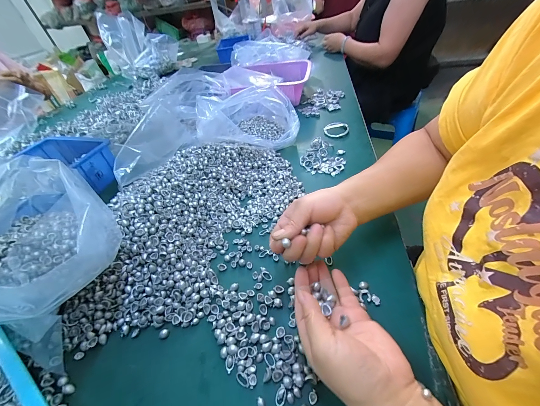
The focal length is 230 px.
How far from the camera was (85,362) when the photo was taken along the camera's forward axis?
275 mm

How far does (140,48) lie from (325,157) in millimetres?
1123

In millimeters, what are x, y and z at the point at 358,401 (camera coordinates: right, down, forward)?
(64, 144, 165)

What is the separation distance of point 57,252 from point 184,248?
0.153m

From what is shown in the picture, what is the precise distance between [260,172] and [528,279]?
15.77 inches

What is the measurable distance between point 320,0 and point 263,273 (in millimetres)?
1835

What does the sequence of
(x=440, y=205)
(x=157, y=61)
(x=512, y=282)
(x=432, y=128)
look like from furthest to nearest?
1. (x=157, y=61)
2. (x=432, y=128)
3. (x=440, y=205)
4. (x=512, y=282)

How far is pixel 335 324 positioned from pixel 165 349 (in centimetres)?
20.4

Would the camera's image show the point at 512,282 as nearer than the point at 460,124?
Yes

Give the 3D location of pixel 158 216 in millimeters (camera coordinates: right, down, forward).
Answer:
(-180, 22, 370)

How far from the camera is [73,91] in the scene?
2128mm

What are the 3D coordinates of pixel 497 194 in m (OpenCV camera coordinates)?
(0.187, -0.007, 0.188)

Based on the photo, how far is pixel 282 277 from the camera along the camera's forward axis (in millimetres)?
318

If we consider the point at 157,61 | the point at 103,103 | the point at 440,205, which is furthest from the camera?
the point at 157,61

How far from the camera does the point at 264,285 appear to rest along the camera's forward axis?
31.3 centimetres

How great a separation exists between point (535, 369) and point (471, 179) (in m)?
0.145

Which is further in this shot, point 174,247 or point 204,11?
point 204,11

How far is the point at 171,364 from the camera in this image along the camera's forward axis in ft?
0.859

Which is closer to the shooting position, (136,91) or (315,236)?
(315,236)

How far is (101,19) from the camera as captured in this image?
3.305 feet

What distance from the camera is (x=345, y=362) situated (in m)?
0.171

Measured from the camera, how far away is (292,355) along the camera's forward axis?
0.248 metres

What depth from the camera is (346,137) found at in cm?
54.1
